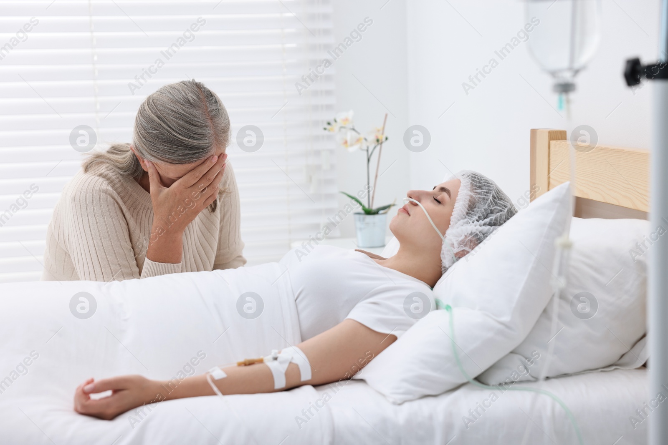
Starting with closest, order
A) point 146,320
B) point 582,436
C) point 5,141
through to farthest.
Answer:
1. point 582,436
2. point 146,320
3. point 5,141

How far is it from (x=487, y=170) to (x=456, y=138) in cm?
29

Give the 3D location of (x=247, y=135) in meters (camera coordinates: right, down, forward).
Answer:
(-0.42, -0.42, 2.49)

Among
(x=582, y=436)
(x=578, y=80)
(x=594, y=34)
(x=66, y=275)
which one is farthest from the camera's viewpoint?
(x=66, y=275)

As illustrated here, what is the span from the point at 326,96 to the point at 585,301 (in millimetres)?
1765

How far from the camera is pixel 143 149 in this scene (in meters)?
1.37

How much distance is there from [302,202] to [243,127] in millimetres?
466

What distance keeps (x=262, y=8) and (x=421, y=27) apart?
0.76m

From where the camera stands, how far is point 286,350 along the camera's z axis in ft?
3.30

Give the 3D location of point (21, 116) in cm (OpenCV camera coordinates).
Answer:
(-143, -49, 235)

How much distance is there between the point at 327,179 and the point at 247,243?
51cm

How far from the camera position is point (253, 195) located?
2527 millimetres

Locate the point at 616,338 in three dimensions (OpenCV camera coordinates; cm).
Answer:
(54, 22, 99)

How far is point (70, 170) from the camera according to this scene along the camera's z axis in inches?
93.5

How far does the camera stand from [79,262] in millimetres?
1419

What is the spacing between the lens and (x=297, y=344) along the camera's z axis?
43.9 inches

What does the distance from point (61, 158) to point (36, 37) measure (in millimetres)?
547

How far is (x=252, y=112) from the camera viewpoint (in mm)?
2477

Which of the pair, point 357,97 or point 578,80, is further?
point 357,97

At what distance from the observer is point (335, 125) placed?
2.20 metres

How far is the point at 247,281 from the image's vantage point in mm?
1199

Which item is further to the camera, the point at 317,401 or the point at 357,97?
the point at 357,97

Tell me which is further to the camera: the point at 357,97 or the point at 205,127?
the point at 357,97
